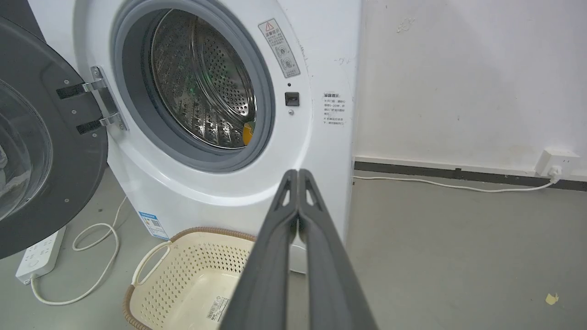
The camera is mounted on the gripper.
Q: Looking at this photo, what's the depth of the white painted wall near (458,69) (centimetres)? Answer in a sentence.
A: Seen from the camera, the white painted wall near (458,69) lies at a depth of 68.4 centimetres.
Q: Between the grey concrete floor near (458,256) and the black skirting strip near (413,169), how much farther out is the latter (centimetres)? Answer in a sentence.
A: Subtracting the depth of the grey concrete floor near (458,256) from that of the black skirting strip near (413,169) gives 28.8 centimetres.
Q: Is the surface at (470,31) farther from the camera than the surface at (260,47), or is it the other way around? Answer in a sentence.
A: Comparing the surface at (260,47) and the surface at (470,31), the more distant object is the surface at (470,31).
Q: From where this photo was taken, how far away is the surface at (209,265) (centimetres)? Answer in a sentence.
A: The surface at (209,265) has a depth from the camera of 61.9 centimetres.
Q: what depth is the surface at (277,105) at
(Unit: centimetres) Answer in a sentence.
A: In this image, the depth of the surface at (277,105) is roughly 36.8 centimetres.
